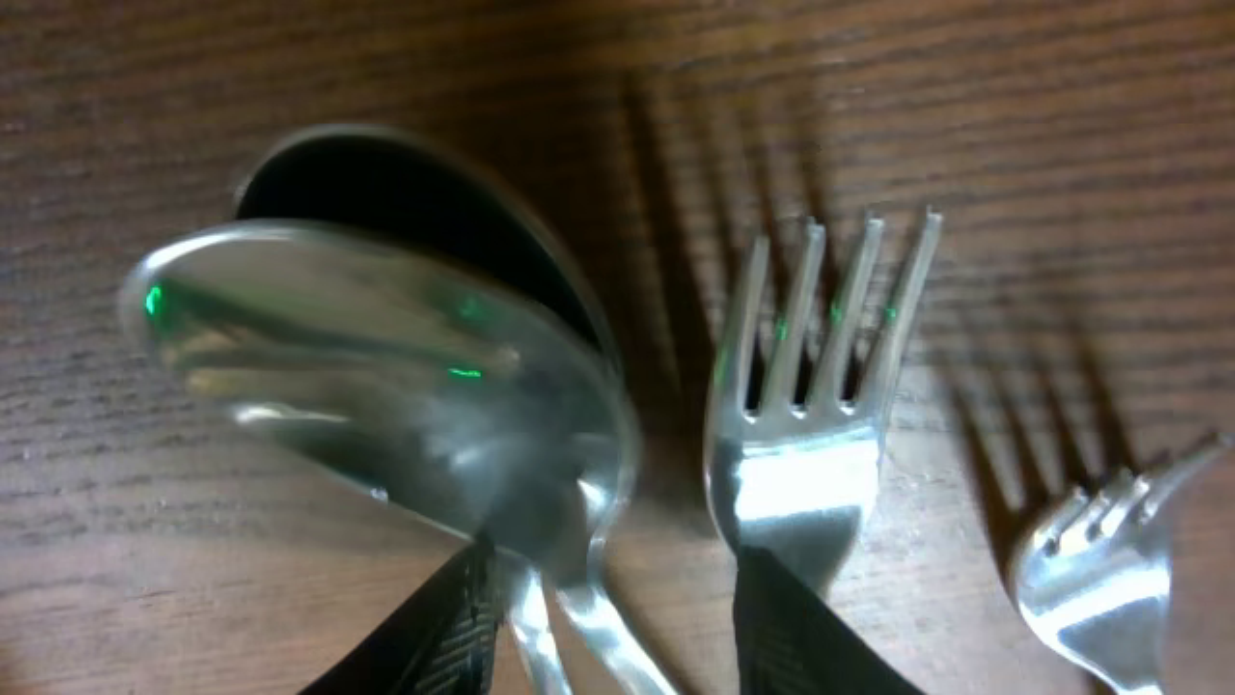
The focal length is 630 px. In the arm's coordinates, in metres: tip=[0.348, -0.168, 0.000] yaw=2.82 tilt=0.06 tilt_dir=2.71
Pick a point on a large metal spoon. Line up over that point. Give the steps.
Large metal spoon: pixel (367, 356)
Where the gripper would land: (608, 541)
Offset right in the image ≈ -0.031 m
Offset up in the image ≈ 0.036 m
Image right, in the arm's axes = (cos(yaw), sin(yaw)) = (cos(2.82), sin(2.82)) = (-0.949, 0.316)
Image up, in the arm's axes = (-sin(yaw), cos(yaw)) = (-0.316, -0.949)
Move = offset right * image right + offset up * image up = -0.031 * (-0.949, 0.316) + 0.036 * (-0.316, -0.949) = (0.018, -0.044) m
Goal = tip + move = (0.348, -0.168) + (0.018, -0.044) = (0.366, -0.212) m
Distance to move = sqrt(0.018^2 + (-0.044)^2) = 0.048 m
Lined up to begin with (within 0.02 m)? 0.048 >= 0.02, so no
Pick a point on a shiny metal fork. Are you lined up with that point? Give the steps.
Shiny metal fork: pixel (792, 456)
Where the gripper would land: (608, 541)
Offset right in the image ≈ 0.027 m
Offset up in the image ≈ 0.016 m
Image right, in the arm's axes = (cos(yaw), sin(yaw)) = (cos(2.82), sin(2.82)) = (-0.949, 0.316)
Image up, in the arm's axes = (-sin(yaw), cos(yaw)) = (-0.316, -0.949)
Move = offset right * image right + offset up * image up = 0.027 * (-0.949, 0.316) + 0.016 * (-0.316, -0.949) = (-0.031, -0.007) m
Goal = tip + move = (0.348, -0.168) + (-0.031, -0.007) = (0.317, -0.175) m
Distance to move = sqrt((-0.031)^2 + (-0.007)^2) = 0.032 m
Lined up (within 0.02 m)? 0.032 >= 0.02, so no
